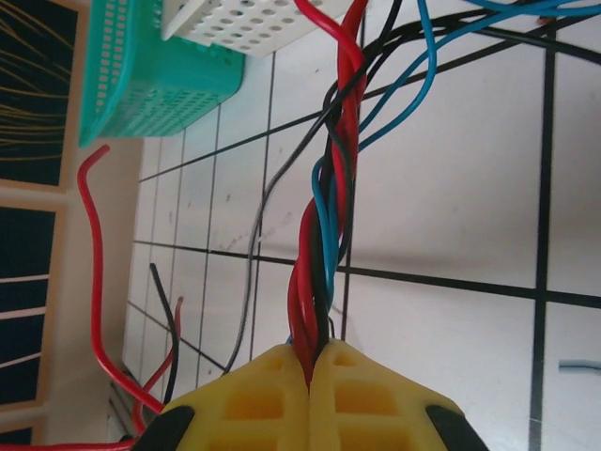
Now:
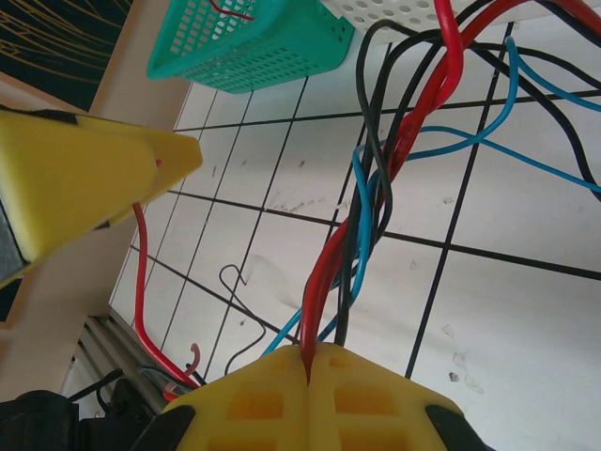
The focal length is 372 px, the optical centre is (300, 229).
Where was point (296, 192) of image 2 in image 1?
[228, 228]
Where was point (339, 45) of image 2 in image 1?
[230, 68]
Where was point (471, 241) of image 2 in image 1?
[368, 262]
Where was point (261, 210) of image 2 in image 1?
[207, 252]
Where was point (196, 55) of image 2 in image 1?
[96, 121]
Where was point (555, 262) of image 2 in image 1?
[443, 276]
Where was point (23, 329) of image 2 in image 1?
[54, 402]
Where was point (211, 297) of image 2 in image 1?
[187, 347]
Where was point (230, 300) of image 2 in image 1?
[199, 349]
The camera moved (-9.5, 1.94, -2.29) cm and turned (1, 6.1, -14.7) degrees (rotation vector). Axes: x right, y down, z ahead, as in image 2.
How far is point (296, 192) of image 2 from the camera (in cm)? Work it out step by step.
Same point in image 1: (228, 228)
Lens distortion: small
With the camera's turn undone = (228, 228) rotated by (-1, -6.1, 14.7) degrees = (188, 211)
Disparity in x = 188 - 296 = -108 px
Pixels from centre = 188 - 300 = -112 px
Depth = (focal length · move right - pixels from centre · move ahead) / disparity = (372 · (-9.5) - (-112) · (-2.29)) / (-108) = (-3534 - 256.48) / (-108) = -3790.48 / (-108) = 35.1 cm
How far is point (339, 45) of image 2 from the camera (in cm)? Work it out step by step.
Same point in image 1: (230, 68)
Lens distortion: small
With the camera's turn undone = (230, 68) rotated by (-1, -6.1, 14.7) degrees = (233, 55)
Disparity in x = 233 - 339 = -106 px
Pixels from centre = 233 - 300 = -67 px
Depth = (focal length · move right - pixels from centre · move ahead) / disparity = (372 · (-9.5) - (-67) · (-2.29)) / (-106) = (-3534 - 153.43) / (-106) = -3687.43 / (-106) = 34.8 cm
